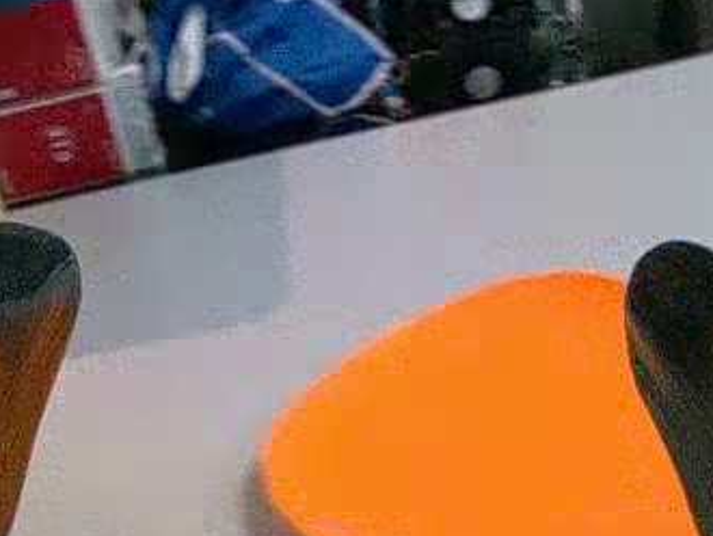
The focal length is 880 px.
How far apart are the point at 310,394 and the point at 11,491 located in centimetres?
36.4

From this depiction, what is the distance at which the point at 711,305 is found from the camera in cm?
8.6

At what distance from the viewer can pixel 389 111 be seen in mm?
1041

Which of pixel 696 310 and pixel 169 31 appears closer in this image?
pixel 696 310

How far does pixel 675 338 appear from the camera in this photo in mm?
93

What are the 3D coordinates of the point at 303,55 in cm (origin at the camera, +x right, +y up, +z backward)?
(-6.2, 25.3, -103.2)

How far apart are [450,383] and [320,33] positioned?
699 millimetres

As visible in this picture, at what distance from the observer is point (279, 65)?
1.024 metres

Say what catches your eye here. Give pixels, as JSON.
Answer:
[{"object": "plate", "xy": [500, 444]}]

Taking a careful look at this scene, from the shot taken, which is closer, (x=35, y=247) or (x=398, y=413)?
(x=35, y=247)

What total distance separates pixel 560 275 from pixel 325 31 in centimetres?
63.6

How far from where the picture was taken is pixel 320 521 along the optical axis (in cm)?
36.2

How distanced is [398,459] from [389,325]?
13.8 cm

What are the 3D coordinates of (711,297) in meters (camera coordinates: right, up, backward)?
(0.033, -0.003, -0.087)

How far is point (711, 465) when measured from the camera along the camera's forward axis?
0.295 feet

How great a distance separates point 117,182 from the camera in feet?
3.258

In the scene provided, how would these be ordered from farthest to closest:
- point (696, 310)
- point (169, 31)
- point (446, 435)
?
point (169, 31) > point (446, 435) > point (696, 310)

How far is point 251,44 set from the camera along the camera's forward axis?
101.3cm
